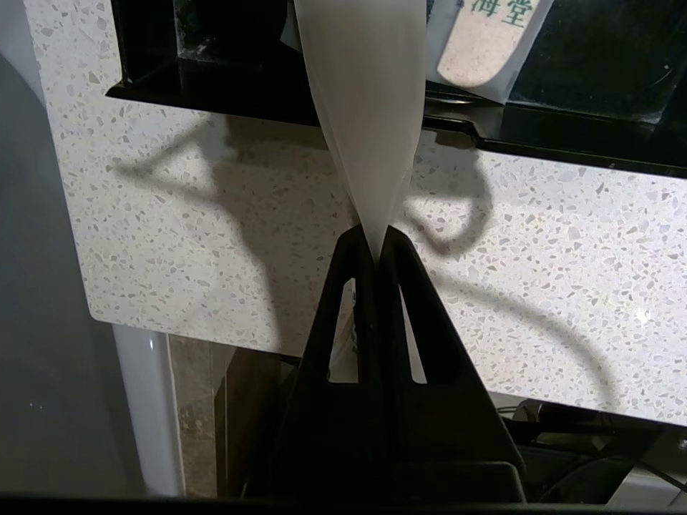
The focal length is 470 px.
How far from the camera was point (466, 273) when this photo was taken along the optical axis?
0.242 metres

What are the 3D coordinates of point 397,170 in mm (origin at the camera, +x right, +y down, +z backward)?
(14, -23, -124)

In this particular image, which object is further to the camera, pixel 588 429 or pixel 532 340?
pixel 588 429

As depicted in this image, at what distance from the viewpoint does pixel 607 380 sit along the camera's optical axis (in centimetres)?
26.8

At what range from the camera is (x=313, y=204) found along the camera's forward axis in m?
0.231

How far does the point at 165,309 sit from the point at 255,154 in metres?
0.119

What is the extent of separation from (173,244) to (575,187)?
7.99 inches

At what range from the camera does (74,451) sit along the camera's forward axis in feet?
3.887

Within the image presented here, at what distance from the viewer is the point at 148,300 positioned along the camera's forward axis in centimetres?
27.7

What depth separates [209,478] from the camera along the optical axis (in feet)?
2.689

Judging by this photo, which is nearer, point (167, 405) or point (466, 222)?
point (466, 222)

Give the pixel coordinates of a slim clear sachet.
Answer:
(370,106)

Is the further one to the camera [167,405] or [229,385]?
[229,385]

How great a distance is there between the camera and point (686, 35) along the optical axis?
16.2 centimetres

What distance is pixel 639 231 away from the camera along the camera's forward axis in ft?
0.717

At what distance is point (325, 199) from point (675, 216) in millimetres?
160

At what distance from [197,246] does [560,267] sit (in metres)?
0.188

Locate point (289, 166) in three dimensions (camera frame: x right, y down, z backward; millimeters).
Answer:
(-26, -43, -222)
